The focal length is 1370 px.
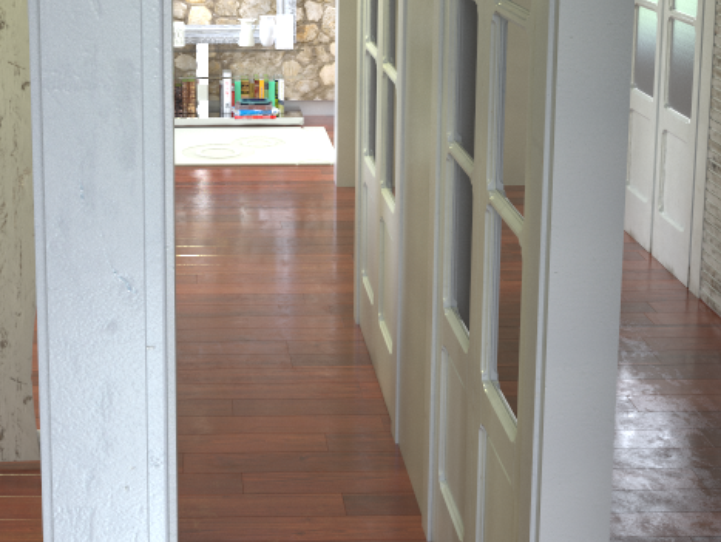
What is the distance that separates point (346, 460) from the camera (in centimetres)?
457

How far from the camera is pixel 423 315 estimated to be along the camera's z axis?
410 cm

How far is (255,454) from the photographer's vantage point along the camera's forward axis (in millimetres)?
4590

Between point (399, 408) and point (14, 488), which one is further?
point (399, 408)

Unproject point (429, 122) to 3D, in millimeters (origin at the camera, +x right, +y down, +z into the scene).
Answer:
(197, -419, 3895)

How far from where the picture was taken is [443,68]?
3.66 meters

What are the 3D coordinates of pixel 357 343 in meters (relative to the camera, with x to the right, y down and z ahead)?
(-0.02, 0.28, 5.57)

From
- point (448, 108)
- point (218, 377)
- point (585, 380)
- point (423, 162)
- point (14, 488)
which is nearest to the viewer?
point (585, 380)

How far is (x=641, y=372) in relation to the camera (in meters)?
5.38

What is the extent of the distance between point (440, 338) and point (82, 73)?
105 inches

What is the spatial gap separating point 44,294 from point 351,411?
3.66 metres

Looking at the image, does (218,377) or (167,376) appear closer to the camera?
(167,376)

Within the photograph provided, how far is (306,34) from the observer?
9661 millimetres

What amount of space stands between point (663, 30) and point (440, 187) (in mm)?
3129

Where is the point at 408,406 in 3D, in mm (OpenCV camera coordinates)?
(145, 421, 4458)

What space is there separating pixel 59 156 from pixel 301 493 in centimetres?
319

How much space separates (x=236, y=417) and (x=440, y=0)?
185 cm

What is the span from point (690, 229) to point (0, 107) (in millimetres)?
3376

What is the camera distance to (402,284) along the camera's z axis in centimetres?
452

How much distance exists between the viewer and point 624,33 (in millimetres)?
2512

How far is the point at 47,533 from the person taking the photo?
1.40 m

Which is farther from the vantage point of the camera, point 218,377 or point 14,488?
point 218,377

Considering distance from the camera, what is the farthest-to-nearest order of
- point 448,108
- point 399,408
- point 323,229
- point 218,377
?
point 323,229
point 218,377
point 399,408
point 448,108
